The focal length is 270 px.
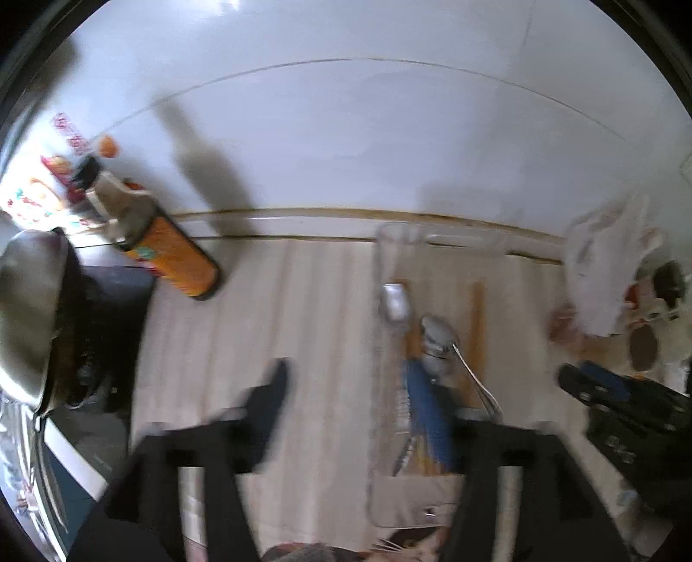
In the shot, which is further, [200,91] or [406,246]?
[406,246]

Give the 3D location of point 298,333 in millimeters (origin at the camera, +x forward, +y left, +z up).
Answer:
(302, 58, -48)

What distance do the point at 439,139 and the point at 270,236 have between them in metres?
0.252

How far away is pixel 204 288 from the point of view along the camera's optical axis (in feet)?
0.979

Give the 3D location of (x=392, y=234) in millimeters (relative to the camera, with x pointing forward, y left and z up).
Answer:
(324, -54, 71)

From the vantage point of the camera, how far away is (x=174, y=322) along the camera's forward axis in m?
0.314

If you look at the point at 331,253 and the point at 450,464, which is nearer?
the point at 450,464

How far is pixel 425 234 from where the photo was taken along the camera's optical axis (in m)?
0.314

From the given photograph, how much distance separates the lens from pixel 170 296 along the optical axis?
32.8cm

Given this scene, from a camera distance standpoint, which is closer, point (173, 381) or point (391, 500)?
point (391, 500)

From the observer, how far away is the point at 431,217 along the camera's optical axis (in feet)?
0.963

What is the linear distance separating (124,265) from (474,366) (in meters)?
0.575

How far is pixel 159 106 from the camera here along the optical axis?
5.96 inches

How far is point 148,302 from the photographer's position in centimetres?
32.6

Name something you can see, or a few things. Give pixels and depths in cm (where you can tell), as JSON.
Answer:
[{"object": "orange-labelled sauce bottle", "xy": [173, 260], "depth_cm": 23.1}, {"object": "clear plastic tray", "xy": [376, 389]}, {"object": "wok", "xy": [26, 311]}]

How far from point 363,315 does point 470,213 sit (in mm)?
173

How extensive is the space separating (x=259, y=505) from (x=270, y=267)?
306 mm

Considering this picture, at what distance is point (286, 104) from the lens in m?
0.170
